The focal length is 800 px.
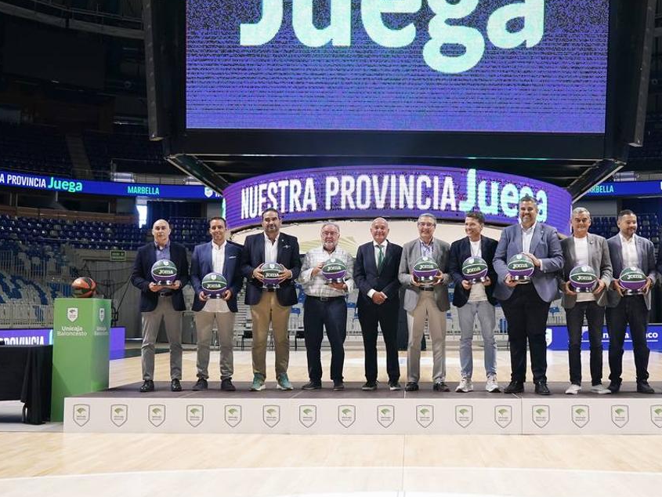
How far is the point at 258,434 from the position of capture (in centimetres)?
744

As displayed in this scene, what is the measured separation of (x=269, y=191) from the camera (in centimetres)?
1477

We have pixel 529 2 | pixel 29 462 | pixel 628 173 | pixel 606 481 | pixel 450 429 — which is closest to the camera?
pixel 606 481

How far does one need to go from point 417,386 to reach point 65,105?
3350 cm

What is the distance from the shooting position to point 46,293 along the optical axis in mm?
27359

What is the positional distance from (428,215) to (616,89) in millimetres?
6117

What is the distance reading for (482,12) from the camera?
11.9 m

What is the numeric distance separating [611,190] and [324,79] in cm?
2605

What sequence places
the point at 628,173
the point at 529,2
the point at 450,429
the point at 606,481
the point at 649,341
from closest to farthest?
1. the point at 606,481
2. the point at 450,429
3. the point at 529,2
4. the point at 649,341
5. the point at 628,173

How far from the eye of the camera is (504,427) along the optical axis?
7.29 m

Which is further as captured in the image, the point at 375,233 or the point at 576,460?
the point at 375,233

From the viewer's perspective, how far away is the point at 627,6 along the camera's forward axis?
475 inches

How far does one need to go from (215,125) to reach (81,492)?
841 centimetres

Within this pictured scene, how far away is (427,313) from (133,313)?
25878mm

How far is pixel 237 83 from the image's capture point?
12457 millimetres

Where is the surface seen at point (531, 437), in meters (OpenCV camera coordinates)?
(1.79, 1.69, 7.05)

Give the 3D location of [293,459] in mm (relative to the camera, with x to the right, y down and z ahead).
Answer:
(-280, 1601, 6122)

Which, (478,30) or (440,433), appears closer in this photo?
(440,433)

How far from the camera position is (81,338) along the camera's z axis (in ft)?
27.3

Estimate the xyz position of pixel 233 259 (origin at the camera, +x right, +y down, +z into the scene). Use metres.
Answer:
(-0.99, 0.12, 8.31)

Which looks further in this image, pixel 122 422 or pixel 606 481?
pixel 122 422

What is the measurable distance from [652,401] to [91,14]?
28.1 meters

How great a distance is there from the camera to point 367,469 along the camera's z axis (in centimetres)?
562
